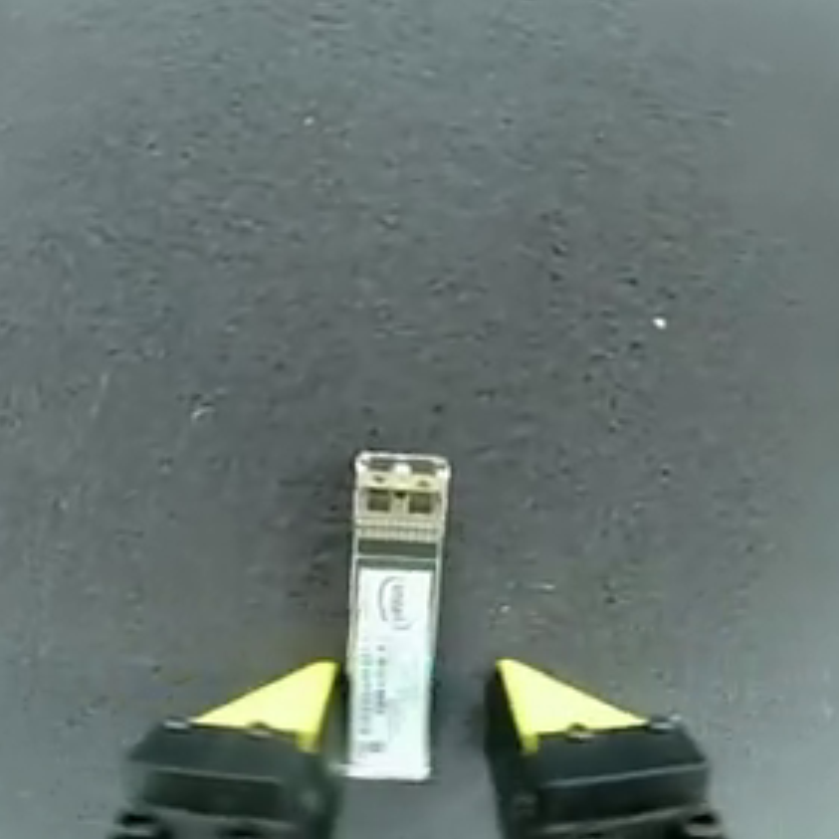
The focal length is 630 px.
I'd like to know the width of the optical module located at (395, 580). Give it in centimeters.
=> About 1.4 cm, judging by the image.
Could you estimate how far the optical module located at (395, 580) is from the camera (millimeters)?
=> I'd estimate 96 mm.
